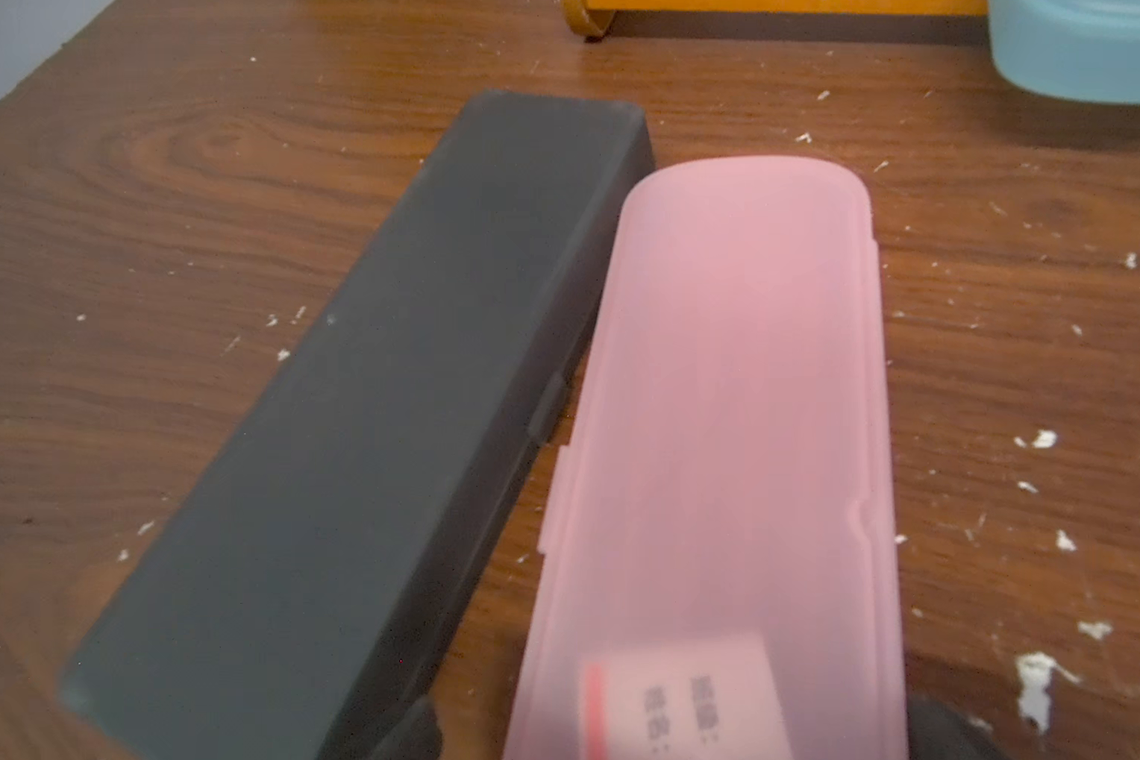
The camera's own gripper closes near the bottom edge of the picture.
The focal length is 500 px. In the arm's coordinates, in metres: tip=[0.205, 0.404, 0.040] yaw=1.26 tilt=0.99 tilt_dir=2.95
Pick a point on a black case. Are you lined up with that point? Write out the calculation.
Black case: at (269, 641)
Where the gripper would land if it went straight down: (650, 731)
Gap right in the image ≈ -0.084 m
Gap up in the image ≈ 0.016 m
Image right, in the arm's axes = (cos(yaw), sin(yaw)) = (cos(1.26), sin(1.26)) = (0.306, 0.952)
Image up, in the arm's axes = (-sin(yaw), cos(yaw)) = (-0.952, 0.306)
Move = gap right × image right + gap up × image up = -0.084 × (0.306, 0.952) + 0.016 × (-0.952, 0.306) = (-0.041, -0.075) m
Goal = tip + move = (0.205, 0.404) + (-0.041, -0.075) = (0.164, 0.329) m
Distance to move = √((-0.041)² + (-0.075)²) = 0.085 m
Lined up (within 0.02 m)? 0.085 ≥ 0.02, so no
